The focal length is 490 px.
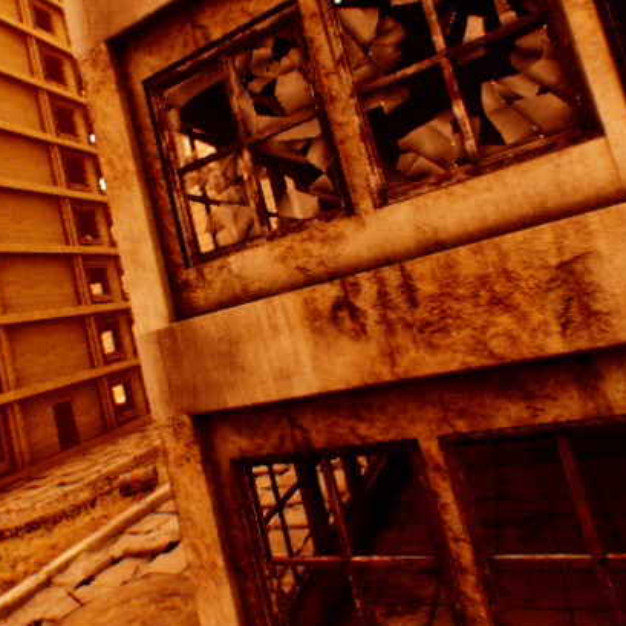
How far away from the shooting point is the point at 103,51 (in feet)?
11.8

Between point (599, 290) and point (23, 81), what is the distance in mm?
27624

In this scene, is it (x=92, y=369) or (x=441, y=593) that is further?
(x=92, y=369)

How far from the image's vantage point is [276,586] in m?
3.74

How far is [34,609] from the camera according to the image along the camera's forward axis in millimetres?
7116

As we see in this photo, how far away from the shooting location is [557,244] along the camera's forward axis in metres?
2.74

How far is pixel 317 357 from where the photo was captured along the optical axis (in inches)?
128

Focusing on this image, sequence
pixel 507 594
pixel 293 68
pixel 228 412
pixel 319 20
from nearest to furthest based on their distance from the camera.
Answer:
pixel 319 20
pixel 228 412
pixel 507 594
pixel 293 68

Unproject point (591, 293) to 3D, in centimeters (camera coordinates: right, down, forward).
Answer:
(140, -12, 271)

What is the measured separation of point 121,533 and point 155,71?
8807mm

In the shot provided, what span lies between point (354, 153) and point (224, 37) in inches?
53.6

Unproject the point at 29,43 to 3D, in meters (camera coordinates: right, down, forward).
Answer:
(-14.97, -14.24, 23.03)

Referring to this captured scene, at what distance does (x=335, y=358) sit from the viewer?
3.20m

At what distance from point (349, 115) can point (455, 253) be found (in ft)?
3.70

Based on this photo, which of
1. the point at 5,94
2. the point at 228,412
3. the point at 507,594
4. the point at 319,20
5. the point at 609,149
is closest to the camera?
the point at 609,149

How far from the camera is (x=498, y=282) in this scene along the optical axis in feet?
9.34

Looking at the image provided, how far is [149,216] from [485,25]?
15.5 feet

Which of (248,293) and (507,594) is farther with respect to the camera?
(507,594)

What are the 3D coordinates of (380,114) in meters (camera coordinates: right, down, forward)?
(1.04, -3.20, 7.74)

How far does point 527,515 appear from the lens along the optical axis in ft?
20.7

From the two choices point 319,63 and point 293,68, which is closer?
point 319,63

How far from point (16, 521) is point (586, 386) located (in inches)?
503

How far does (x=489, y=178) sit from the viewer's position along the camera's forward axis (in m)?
2.92
